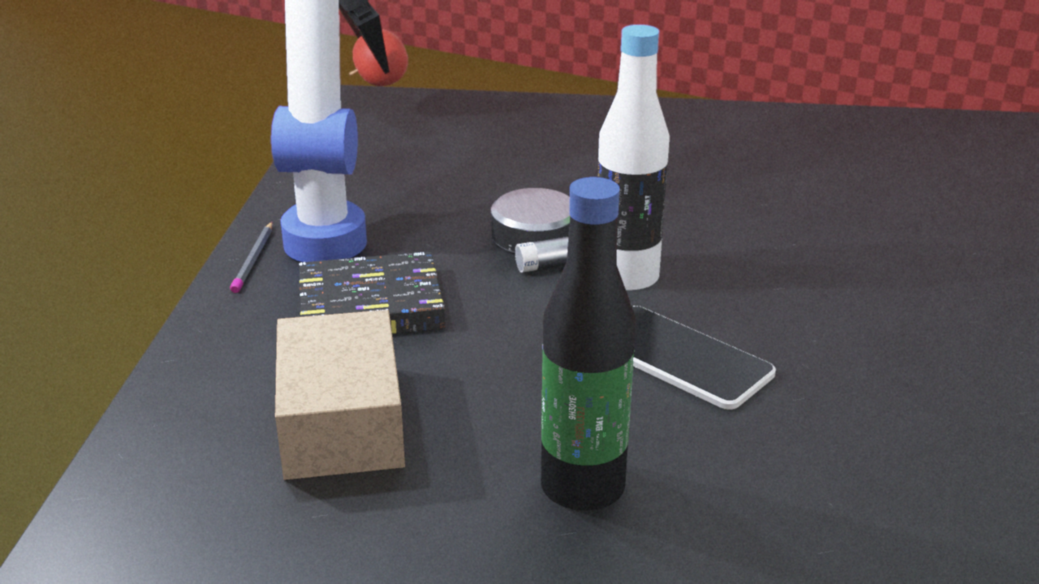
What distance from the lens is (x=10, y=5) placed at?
188.05 inches

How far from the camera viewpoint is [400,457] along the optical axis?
830mm

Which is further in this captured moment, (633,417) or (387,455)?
(633,417)

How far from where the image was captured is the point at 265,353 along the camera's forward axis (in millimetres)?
962

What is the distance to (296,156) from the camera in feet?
3.407

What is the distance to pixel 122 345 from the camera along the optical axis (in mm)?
2624

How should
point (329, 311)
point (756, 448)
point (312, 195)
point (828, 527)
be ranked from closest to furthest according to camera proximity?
point (828, 527) < point (756, 448) < point (329, 311) < point (312, 195)

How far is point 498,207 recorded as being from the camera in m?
1.114

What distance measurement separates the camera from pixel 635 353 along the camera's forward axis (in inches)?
37.35

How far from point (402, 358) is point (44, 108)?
3290mm

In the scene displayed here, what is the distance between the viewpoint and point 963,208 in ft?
3.912

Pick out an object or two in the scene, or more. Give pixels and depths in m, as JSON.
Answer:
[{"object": "phone", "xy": [696, 361], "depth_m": 0.939}, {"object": "can", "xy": [529, 217], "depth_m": 1.096}]

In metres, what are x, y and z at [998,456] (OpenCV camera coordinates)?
(0.350, 0.120, 0.849)

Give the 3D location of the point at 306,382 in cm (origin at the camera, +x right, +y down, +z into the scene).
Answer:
(-15.2, 6.5, 82.9)

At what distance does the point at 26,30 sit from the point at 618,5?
2323 mm

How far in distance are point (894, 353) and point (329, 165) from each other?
1.691 feet

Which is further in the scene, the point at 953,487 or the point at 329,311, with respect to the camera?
the point at 329,311

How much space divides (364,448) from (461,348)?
172 mm
